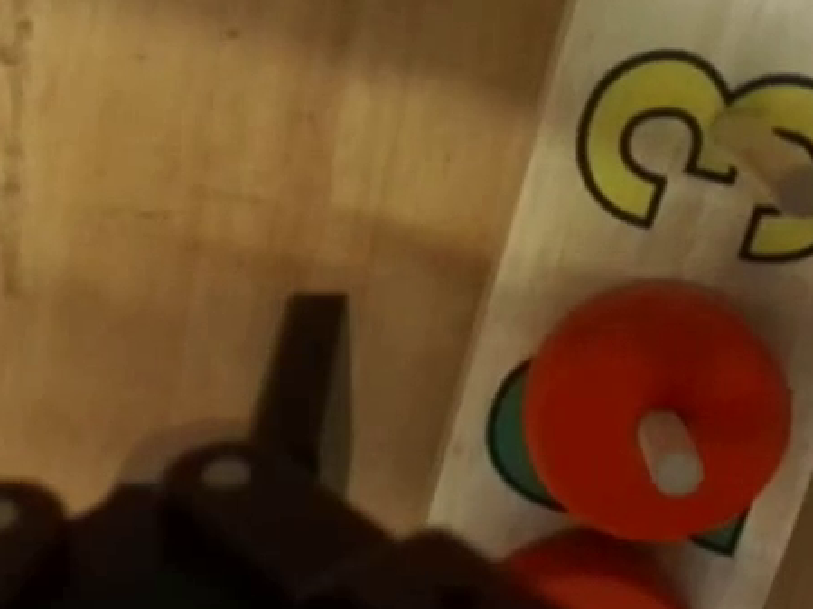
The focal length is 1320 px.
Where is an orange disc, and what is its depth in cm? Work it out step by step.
Pixel: (649, 353)
Opposite edges: (524, 412), (788, 412)
Apparent span = 788 - 524 = 264 px
True span ≈ 3.7 cm
Depth = focal length × true span / apparent span = 1320 × 3.7 / 264 = 18.5 cm
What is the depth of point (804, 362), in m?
0.197
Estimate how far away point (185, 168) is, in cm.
19.3
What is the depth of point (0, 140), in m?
0.192
